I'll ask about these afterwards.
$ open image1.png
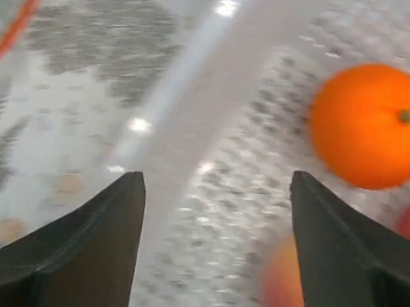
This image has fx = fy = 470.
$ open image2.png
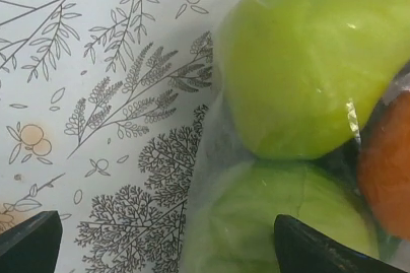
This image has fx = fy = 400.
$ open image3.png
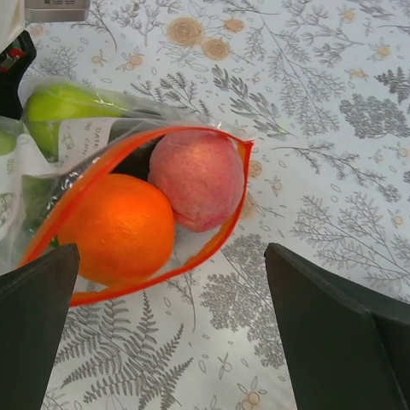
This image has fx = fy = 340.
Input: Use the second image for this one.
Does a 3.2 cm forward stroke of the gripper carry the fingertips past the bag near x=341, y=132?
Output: yes
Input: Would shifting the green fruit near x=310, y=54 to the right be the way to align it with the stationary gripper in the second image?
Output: no
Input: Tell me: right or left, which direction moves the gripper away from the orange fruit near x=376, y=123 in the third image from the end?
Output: left
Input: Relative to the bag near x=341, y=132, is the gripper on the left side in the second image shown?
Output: yes
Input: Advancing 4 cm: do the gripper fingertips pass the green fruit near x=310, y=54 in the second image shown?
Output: yes
